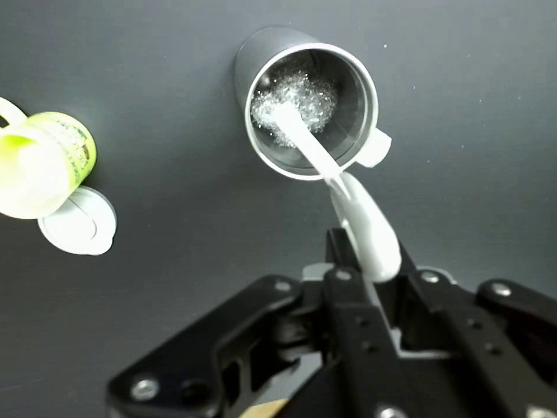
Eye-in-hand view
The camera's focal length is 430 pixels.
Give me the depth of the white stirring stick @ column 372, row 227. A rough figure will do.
around 15cm
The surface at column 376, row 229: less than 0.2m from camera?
yes
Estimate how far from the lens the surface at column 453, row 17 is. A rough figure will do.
around 47cm
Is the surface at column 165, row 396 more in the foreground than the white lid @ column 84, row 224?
yes
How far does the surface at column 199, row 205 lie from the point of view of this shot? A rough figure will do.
around 53cm
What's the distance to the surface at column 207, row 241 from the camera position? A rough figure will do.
around 55cm
